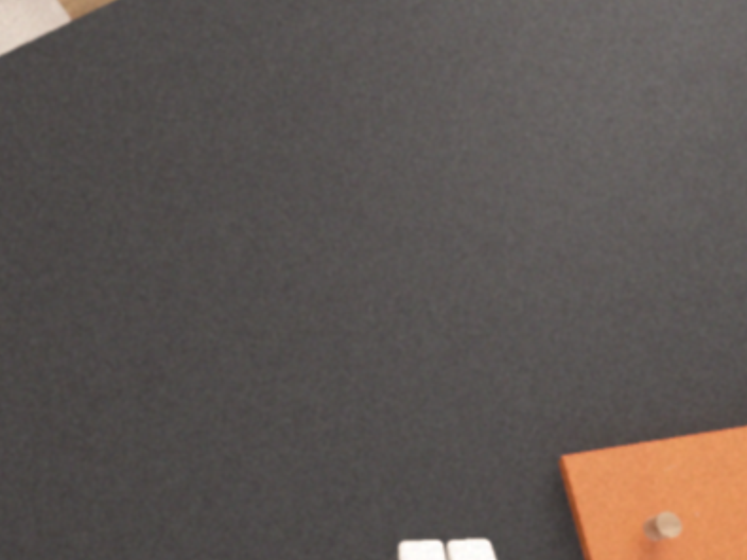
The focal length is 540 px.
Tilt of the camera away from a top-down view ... 32°
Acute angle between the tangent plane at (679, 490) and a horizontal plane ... 0°
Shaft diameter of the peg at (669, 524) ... 0.9 centimetres
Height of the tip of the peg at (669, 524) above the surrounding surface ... 1.9 centimetres
